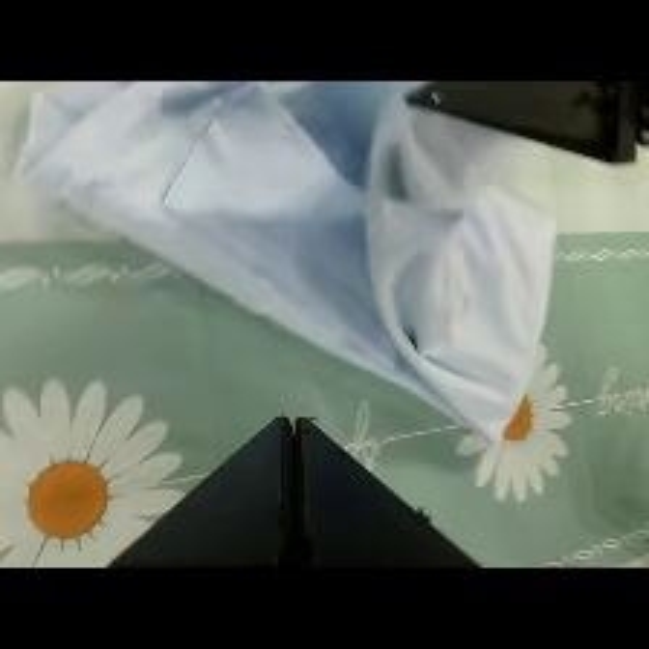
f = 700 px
Question: Quick check: how far is point <644, 155> from point <134, 181>?
(1) 20.8 cm
(2) 44.7 cm
(3) 9.6 cm
Answer: 2

Question: Quick check: how far is point <369, 250> from point <230, 126>?
(1) 31.9 cm
(2) 6.6 cm
(3) 18.9 cm
(4) 11.2 cm
Answer: 4

Question: Quick check: how far is point <346, 186> from point <99, 392>?
(1) 19.4 cm
(2) 42.5 cm
Answer: 1

Question: How far does the camera sit from point <126, 268>?
(1) 140.6 cm
(2) 36.2 cm
(3) 71.4 cm
(4) 277.1 cm
Answer: 2

Question: What is the depth value of point <369, 250>?
(1) 43.1 cm
(2) 22.9 cm
Answer: 1

Question: Along the viewing direction, how far away is point <230, 126>?
(1) 20.1 cm
(2) 39.9 cm
Answer: 2

